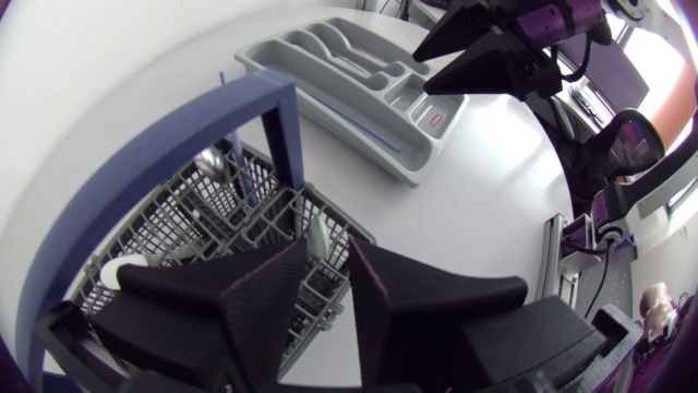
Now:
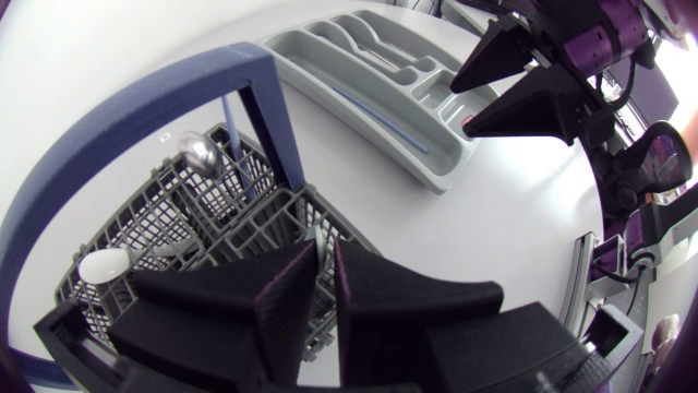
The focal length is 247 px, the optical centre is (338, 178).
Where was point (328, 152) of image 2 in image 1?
[310, 155]
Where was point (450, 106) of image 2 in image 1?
[420, 107]
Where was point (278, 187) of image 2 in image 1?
[282, 186]
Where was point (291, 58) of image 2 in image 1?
[269, 67]
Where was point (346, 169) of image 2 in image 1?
[327, 170]
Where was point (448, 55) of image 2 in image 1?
hidden
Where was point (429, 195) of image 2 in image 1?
[404, 189]
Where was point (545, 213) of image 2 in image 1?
[514, 200]
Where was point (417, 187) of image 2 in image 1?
[392, 182]
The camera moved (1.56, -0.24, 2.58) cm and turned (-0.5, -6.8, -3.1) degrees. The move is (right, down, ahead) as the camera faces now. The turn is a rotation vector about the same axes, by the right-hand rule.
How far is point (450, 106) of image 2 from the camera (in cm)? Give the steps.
Match in image 1: (420, 107)
Lens distortion: too large to triangulate
Estimated depth: about 33.9 cm
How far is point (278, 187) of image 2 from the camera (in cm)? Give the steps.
Match in image 1: (282, 186)
Lens distortion: small
Without the rotation = (282, 186) rotated by (0.5, 6.8, 3.1) degrees = (312, 182)
Parallax in x = 312 - 278 = 34 px
Pixels from centre = 312 - 338 = -26 px
Depth = (focal length * move right - pixels from centre * move ahead) / parallax = (247 * 1.56 - (-26) * 2.58) / 34 = (385.32 - (-67.08)) / 34 = 452.4 / 34 = 13.3 cm
